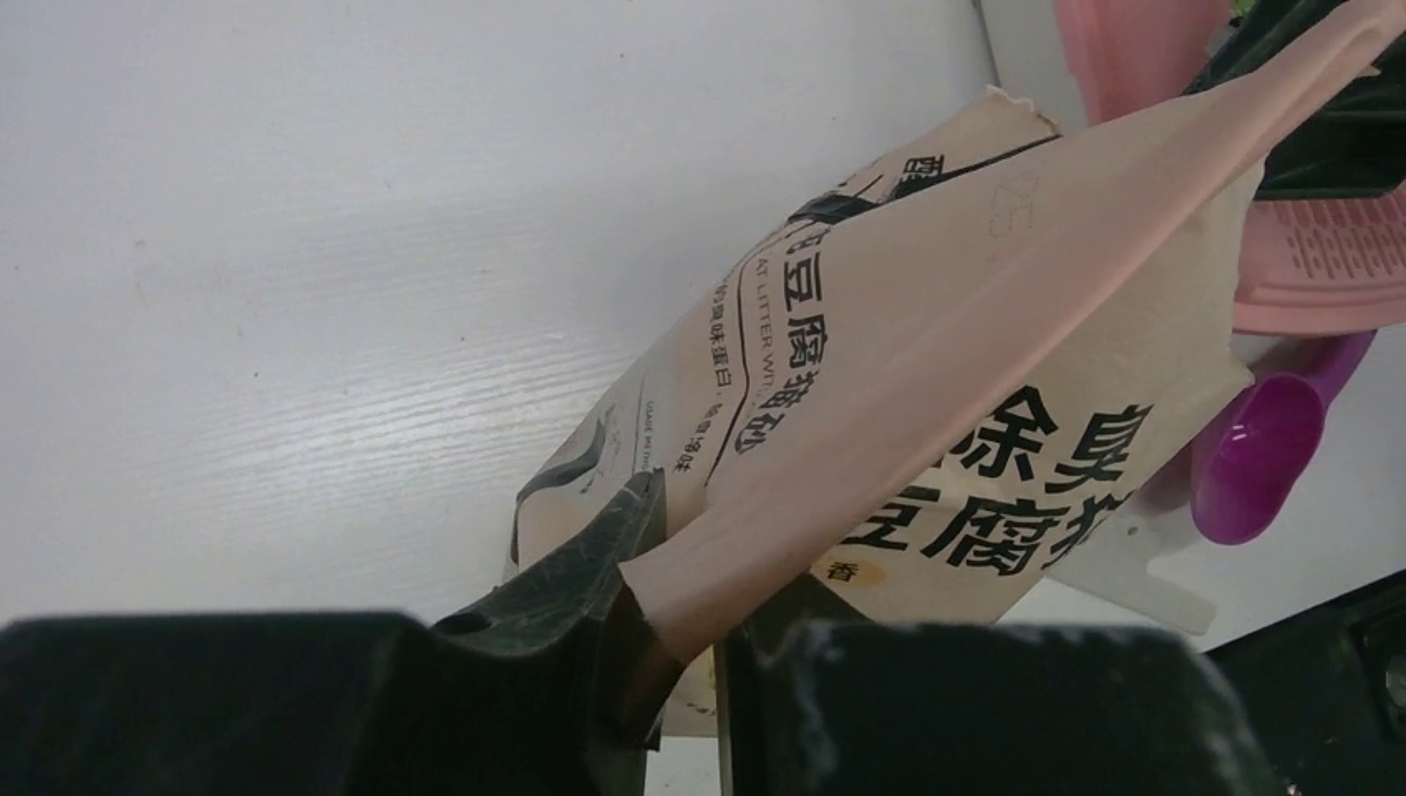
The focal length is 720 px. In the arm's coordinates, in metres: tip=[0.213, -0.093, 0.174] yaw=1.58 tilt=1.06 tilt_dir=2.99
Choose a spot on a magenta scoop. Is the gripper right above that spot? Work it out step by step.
Magenta scoop: pixel (1252, 451)
Spot straight below the gripper: (595, 500)
Offset right in the picture ≈ 0.330 m
Offset up in the picture ≈ 0.026 m
Picture right, in the arm's axes = (cos(yaw), sin(yaw)) = (cos(1.58), sin(1.58)) = (-0.009, 1.000)
Picture up, in the arm's axes = (-sin(yaw), cos(yaw)) = (-1.000, -0.009)
Move = offset right × picture right + offset up × picture up = 0.330 × (-0.009, 1.000) + 0.026 × (-1.000, -0.009) = (-0.029, 0.330) m
Goal = tip + move = (0.213, -0.093) + (-0.029, 0.330) = (0.184, 0.237) m
Length of the move = √((-0.029)² + 0.330²) = 0.331 m
Lined up (within 0.02 m)? 0.331 ≥ 0.02, so no
